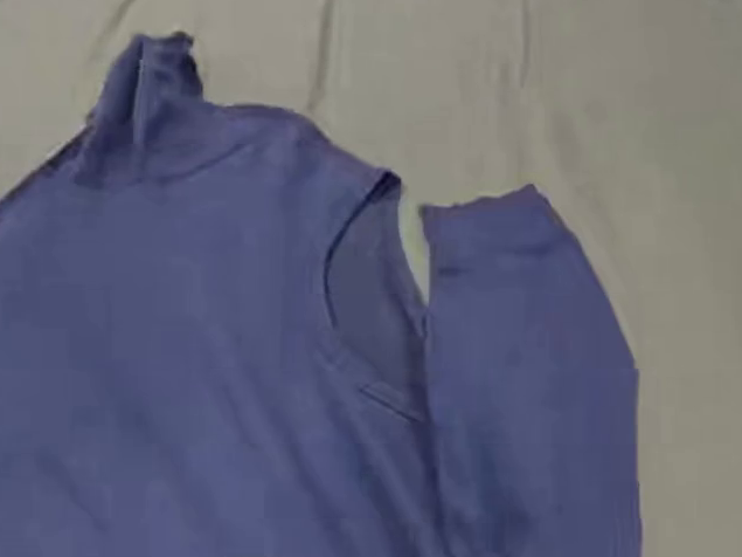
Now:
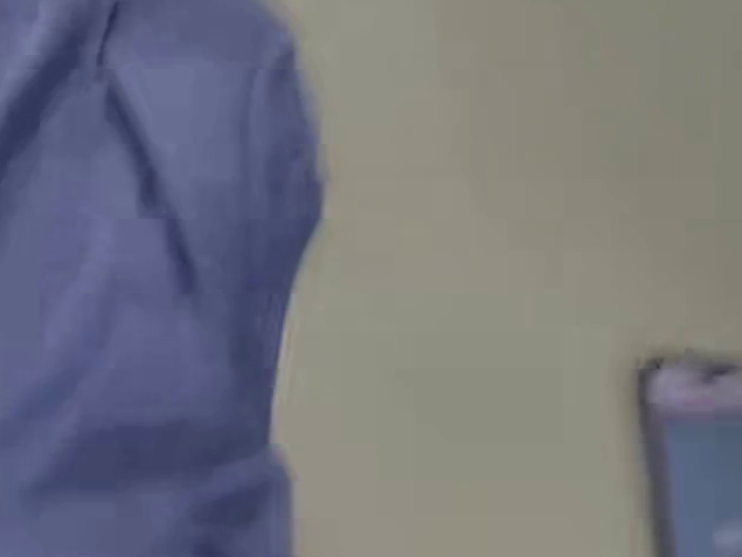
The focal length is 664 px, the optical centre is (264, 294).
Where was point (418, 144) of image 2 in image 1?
[719, 361]
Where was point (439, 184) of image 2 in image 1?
out of view
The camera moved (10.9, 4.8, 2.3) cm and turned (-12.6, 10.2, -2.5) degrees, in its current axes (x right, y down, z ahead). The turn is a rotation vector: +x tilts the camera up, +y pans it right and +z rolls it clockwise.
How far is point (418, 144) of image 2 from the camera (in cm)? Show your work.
In image 1: (719, 361)
Lens distortion: too large to triangulate
Estimated depth ≈ 31.9 cm
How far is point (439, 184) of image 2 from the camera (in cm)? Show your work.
In image 1: out of view, so can't triangulate
Estimated depth ≈ 30.7 cm
